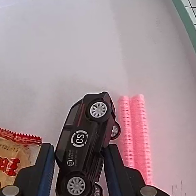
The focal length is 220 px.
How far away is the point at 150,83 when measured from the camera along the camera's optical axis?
193 millimetres

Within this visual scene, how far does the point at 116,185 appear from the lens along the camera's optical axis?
0.087 m

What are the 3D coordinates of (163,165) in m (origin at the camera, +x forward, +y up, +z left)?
(0.164, -0.053, -0.053)

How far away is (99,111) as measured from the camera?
12.2 centimetres

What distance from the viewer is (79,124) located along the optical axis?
119 millimetres

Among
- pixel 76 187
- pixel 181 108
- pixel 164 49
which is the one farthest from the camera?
pixel 164 49

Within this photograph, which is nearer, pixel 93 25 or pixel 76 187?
pixel 76 187

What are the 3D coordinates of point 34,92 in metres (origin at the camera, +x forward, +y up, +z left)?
(0.196, 0.005, 0.058)

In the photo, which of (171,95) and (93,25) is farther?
(93,25)

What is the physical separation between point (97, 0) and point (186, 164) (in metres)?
0.198

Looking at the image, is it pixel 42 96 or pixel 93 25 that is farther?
pixel 93 25

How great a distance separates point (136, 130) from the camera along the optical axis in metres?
0.159

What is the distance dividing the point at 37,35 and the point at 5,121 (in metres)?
0.099

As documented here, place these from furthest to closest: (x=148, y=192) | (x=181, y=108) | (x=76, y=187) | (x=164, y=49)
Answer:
(x=164, y=49) → (x=181, y=108) → (x=76, y=187) → (x=148, y=192)

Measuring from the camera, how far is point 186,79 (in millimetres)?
192

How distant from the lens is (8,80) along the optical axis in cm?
20.3

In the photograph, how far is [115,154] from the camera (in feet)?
0.352

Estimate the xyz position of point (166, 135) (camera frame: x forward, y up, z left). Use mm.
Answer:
(173, -31, -56)

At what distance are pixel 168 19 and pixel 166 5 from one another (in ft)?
0.061

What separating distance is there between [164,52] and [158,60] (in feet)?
0.040

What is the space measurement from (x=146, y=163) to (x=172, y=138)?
0.039m

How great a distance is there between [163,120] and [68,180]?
0.341 feet

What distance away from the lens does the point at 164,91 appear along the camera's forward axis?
0.189m
